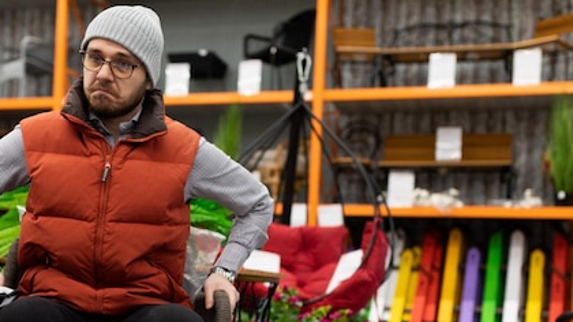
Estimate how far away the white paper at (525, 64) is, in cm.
582.8
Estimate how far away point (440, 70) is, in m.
5.96
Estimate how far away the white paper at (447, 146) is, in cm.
620.3
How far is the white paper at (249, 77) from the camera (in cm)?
624.6
